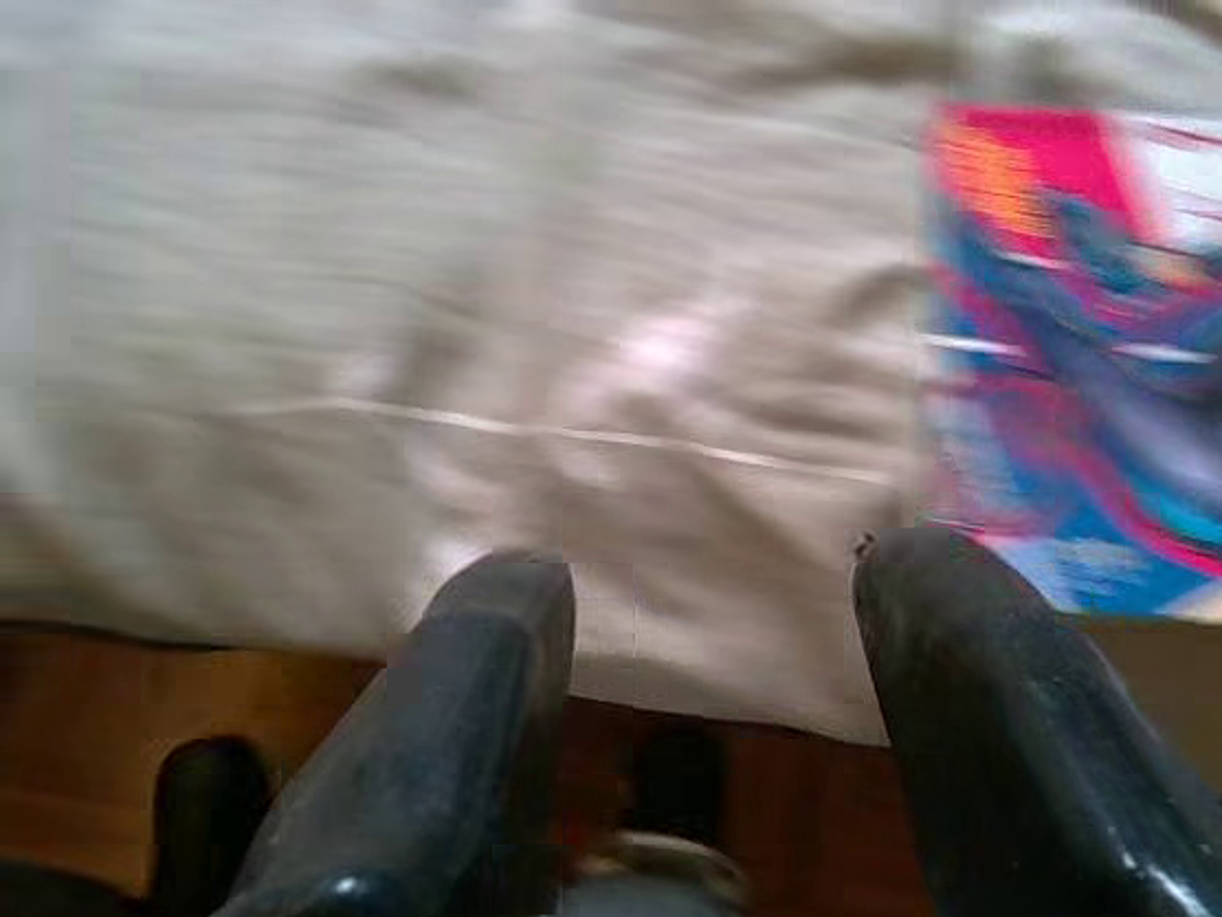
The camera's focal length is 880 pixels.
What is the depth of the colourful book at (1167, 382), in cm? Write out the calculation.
Physical span ~ 13.8 cm
Edge pixels: (1167, 117), (1167, 616)
Span in pixels = 616 - 117 = 499 px
Depth = focal length * physical span / span in pixels = 880 * 13.8 / 499 = 24.3 cm
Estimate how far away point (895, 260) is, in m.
0.249
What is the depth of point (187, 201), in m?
0.252
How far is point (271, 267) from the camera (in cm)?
25.2
